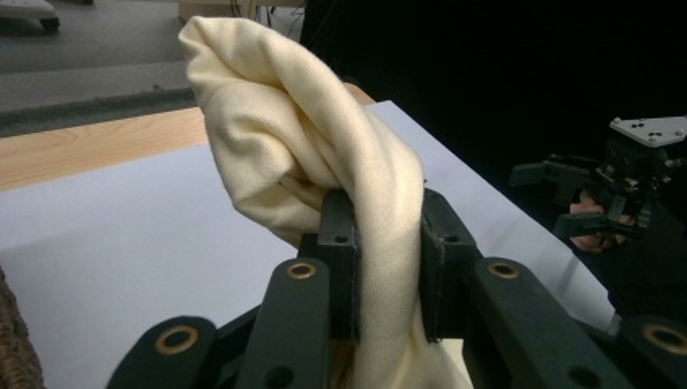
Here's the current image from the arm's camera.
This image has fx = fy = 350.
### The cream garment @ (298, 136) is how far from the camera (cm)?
9.3 cm

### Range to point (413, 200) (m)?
0.091 m

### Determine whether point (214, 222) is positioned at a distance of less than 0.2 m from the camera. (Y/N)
N

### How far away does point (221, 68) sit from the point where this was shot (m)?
0.094 m

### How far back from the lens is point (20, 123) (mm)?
1120 mm

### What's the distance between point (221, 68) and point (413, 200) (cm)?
6.2 cm

